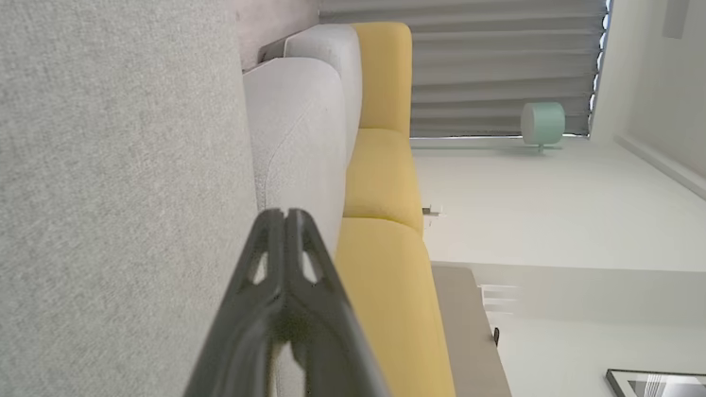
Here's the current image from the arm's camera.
- What's the distance to the spot at (391,219) from the camera position in m?
- 1.83 m.
- Give the depth of the spot at (589,233) relative to the camera. Measure in m.
- 2.35 m.
- Which one's nearer, the spot at (643,9) or the spot at (36,355)?
- The spot at (36,355).
